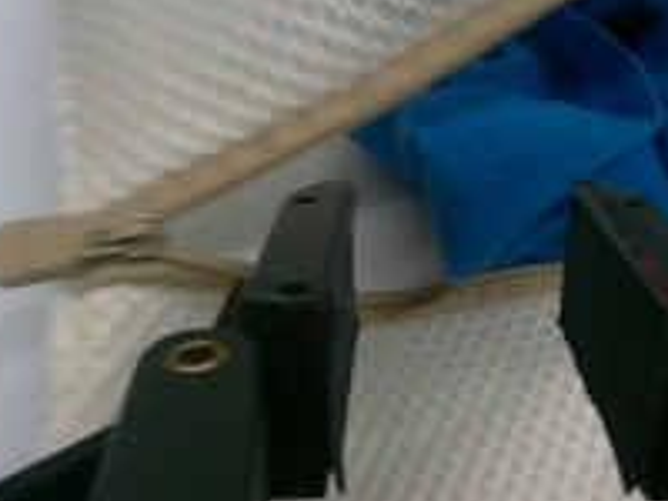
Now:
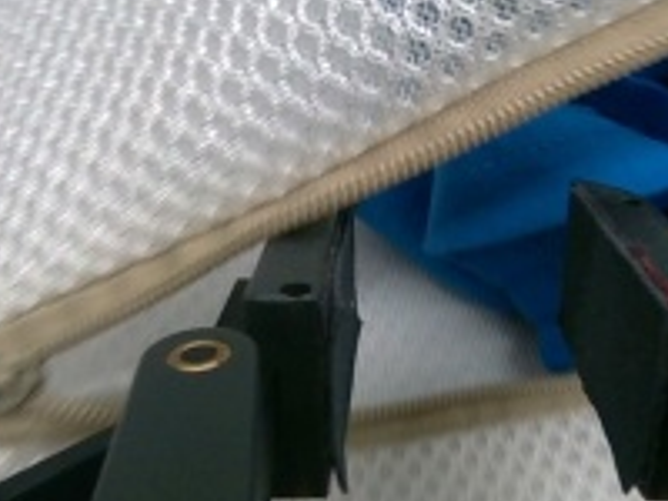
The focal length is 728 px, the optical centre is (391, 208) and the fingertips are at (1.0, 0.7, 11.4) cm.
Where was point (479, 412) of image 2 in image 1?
[486, 290]
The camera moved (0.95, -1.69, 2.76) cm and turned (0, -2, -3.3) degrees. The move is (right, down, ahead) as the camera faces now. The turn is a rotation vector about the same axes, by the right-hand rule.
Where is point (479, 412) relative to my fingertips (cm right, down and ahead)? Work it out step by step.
In image 1: (486, 290)
Lens distortion: small
With the camera's turn undone = (486, 290) rotated by (0, 2, 3.3) degrees = (507, 297)
Disparity in y = 297 - 412 = -115 px
Pixels from centre = 297 - 208 = 89 px
Depth = (focal length × move down - pixels from centre × move ahead) / disparity = (728 × (-1.69) - 89 × 2.76) / (-115) = (-1230.32 - 245.64) / (-115) = -1475.96 / (-115) = 12.8 cm
Right of the camera = (x - centre x) × depth / focal length = (479 - 391) × 12.8 / 728 = 1.5 cm
Down from the camera = (y - centre y) × depth / focal length = (412 - 208) × 12.8 / 728 = 3.6 cm
Offset = (right, down, depth) - fingertips = (1.5, 3.6, 12.8) - (1.0, 0.7, 11.4) = (0.5, 2.9, 1.4) cm
Is that point where the fingertips would close? no
